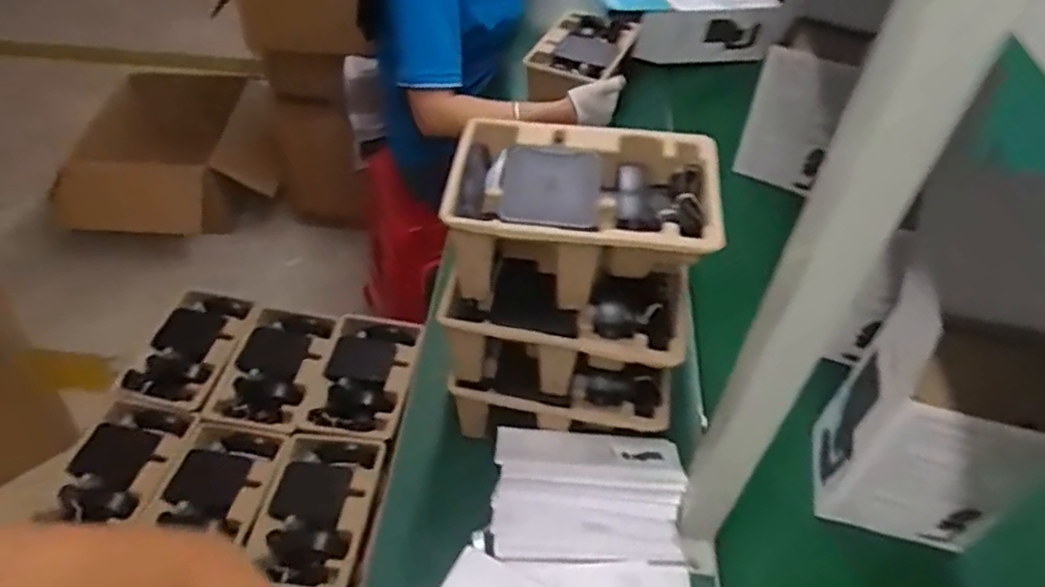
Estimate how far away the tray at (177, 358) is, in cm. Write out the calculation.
Opposite edges: (214, 293), (153, 402)
Real size ≈ 20.4 cm
Apparent size = √((214 − 153)² + (402 − 293)²) = 125 px
Focal length ≈ 690 px
Depth = focal length × real size / apparent size = 690 × 20.4 / 125 = 112.6 cm
